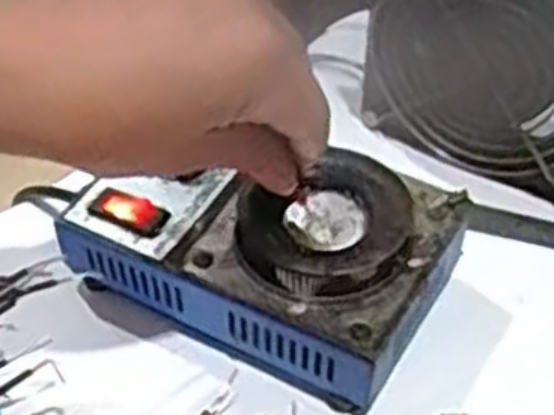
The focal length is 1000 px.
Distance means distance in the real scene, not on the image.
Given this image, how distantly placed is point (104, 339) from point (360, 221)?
12.2cm

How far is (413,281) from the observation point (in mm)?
396

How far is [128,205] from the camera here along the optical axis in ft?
1.376

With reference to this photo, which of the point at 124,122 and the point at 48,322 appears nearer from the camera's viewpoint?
the point at 124,122

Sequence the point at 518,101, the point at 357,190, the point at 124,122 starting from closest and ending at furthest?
the point at 124,122 < the point at 357,190 < the point at 518,101

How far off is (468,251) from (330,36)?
0.169 metres

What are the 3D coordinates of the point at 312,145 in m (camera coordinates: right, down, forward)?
(0.013, -0.022, 0.366)

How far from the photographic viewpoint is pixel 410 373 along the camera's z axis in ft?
1.353

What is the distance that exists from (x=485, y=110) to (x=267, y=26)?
0.180 meters

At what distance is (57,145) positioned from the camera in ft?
1.027

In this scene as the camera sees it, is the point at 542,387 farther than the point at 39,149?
Yes

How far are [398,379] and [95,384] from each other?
0.125 meters

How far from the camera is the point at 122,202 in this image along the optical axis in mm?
420

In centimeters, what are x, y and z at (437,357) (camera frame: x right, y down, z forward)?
(6.7, 6.3, 42.0)

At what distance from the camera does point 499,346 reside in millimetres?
425

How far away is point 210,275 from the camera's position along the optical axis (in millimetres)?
398

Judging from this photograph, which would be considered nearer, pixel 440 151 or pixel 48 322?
pixel 48 322

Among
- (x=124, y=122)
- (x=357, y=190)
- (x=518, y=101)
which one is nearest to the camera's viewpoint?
(x=124, y=122)

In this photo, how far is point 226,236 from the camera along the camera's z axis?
1.348 feet

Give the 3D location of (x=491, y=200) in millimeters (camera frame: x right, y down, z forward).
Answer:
(100, -3, 476)

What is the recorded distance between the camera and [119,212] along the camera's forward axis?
0.420 m

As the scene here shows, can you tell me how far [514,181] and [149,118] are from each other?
22.7 cm
